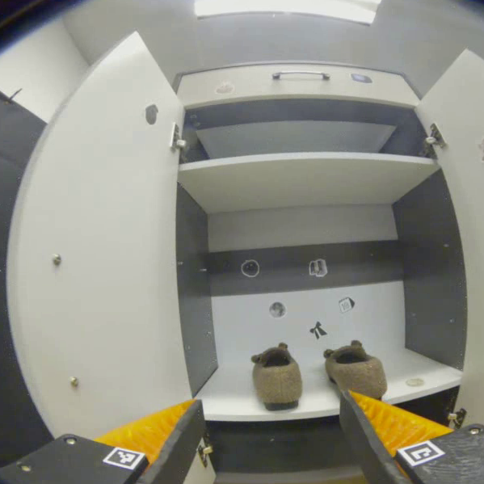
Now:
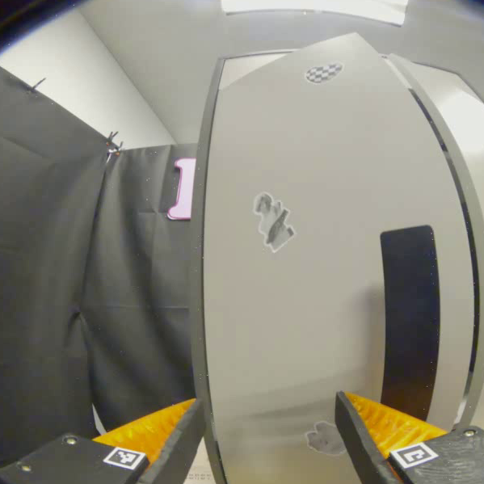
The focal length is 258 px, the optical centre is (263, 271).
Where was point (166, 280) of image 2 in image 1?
hidden
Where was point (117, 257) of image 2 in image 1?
hidden
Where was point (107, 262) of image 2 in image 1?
hidden
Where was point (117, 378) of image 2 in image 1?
hidden
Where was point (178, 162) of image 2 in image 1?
hidden
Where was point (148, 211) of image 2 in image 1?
hidden
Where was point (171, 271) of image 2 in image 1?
hidden
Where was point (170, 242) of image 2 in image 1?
hidden
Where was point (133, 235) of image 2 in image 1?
hidden
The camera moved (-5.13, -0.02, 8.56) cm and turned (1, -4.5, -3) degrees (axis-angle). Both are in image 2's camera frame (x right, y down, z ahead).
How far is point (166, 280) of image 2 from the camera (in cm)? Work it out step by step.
In image 1: hidden, so can't triangulate
Estimated depth ~ 84.5 cm
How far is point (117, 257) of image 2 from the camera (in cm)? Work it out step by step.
In image 1: hidden, so can't triangulate
Estimated depth ~ 83.5 cm
